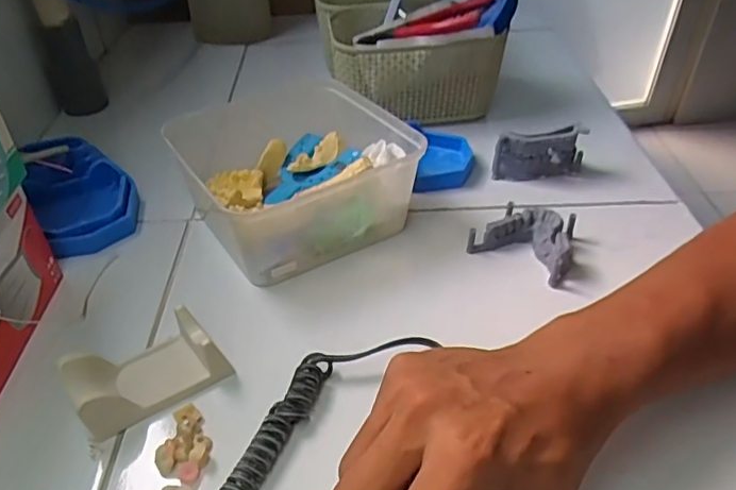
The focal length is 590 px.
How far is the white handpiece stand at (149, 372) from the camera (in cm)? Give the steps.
Edges: (74, 407), (211, 338)
Physical size ≈ 9.3 cm
Apparent size = √((211 − 74)² + (407 − 338)²) = 153 px
Distance from the camera = focal length × physical size ÷ apparent size = 590 × 9.3 ÷ 153 = 35.9 cm
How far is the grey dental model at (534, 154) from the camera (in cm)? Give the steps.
Edges: (492, 165), (583, 154)
Physical size ≈ 7.7 cm
Apparent size = √((583 − 492)² + (165 − 154)²) = 92 px
Distance from the camera = focal length × physical size ÷ apparent size = 590 × 7.7 ÷ 92 = 49.4 cm
